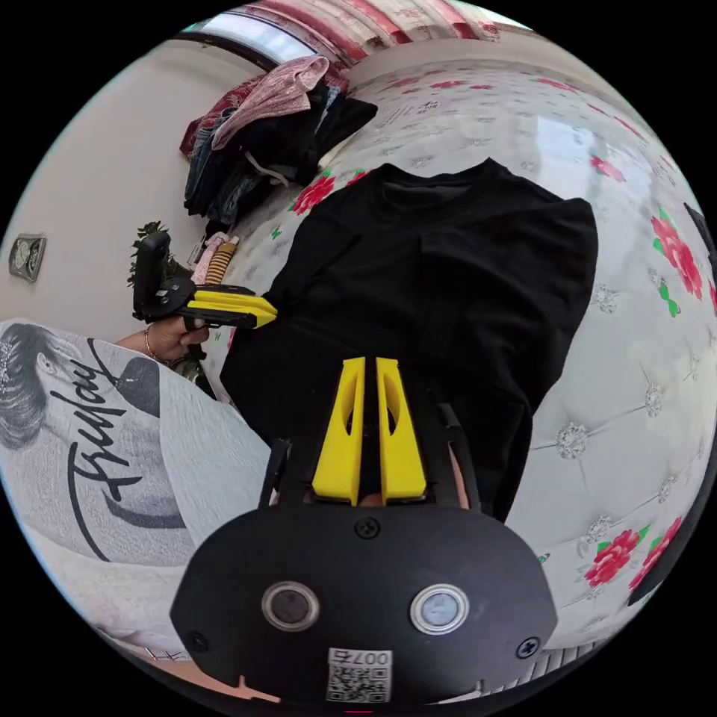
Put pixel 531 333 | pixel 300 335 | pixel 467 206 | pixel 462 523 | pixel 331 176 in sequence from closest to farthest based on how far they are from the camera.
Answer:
pixel 462 523 < pixel 531 333 < pixel 467 206 < pixel 300 335 < pixel 331 176

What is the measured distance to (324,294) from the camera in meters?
0.354

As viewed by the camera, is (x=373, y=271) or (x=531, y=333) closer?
(x=531, y=333)

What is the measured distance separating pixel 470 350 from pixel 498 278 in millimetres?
94

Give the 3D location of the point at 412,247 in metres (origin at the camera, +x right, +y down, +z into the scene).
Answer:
(0.084, -0.175, 0.279)

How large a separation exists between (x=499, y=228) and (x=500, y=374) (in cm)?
19.8

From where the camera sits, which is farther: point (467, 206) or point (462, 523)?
point (467, 206)

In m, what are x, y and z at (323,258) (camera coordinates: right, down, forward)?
(-0.063, -0.207, 0.375)

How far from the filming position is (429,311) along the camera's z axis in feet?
0.812

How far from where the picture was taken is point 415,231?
0.926 feet

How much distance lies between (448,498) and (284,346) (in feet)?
1.259

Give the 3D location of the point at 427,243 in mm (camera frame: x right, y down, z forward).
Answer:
(103, -175, 263)

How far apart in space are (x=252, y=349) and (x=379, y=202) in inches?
16.36

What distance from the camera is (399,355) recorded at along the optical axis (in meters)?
0.263

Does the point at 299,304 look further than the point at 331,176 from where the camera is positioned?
No

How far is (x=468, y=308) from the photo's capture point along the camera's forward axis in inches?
8.70

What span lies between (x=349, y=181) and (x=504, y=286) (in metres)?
0.490

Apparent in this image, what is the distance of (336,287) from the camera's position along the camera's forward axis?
34.1cm

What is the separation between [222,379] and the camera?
509 mm

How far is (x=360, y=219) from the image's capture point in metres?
0.351

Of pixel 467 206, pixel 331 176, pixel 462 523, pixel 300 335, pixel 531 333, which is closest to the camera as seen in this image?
pixel 462 523

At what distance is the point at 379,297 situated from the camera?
0.289m

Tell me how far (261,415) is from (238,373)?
149 mm
